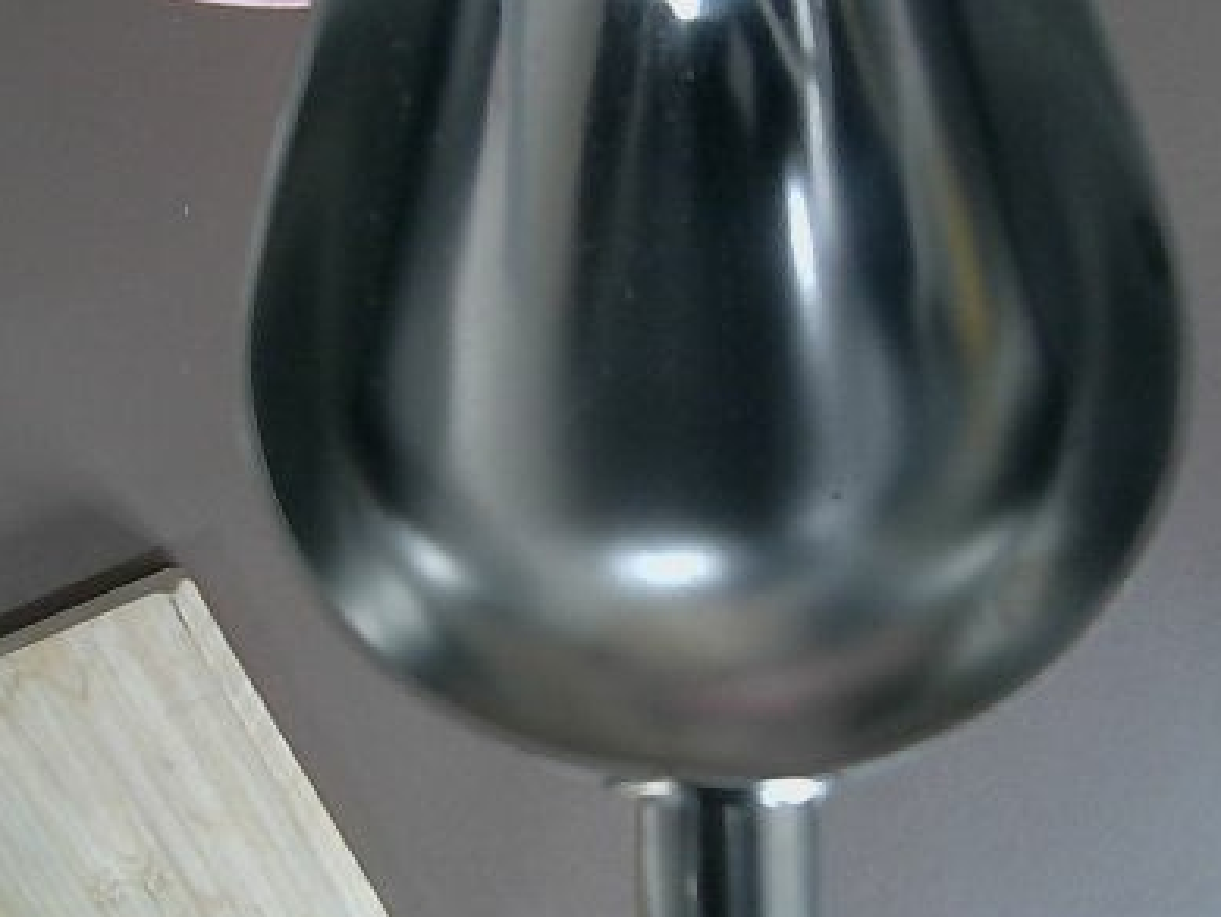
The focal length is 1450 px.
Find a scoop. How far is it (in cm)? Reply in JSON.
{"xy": [717, 328], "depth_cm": 11.3}
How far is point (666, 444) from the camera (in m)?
0.113
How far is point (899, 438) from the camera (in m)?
0.118
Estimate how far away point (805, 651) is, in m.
0.116
